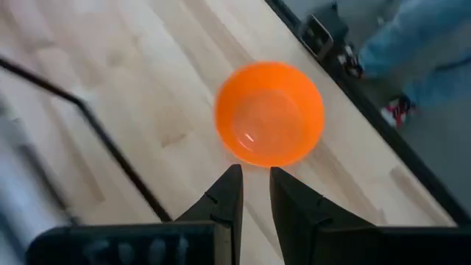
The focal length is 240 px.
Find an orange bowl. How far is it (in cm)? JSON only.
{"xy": [269, 112], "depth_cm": 31.6}
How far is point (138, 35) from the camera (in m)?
0.340
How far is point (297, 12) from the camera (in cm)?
35.8
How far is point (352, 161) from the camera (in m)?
0.305
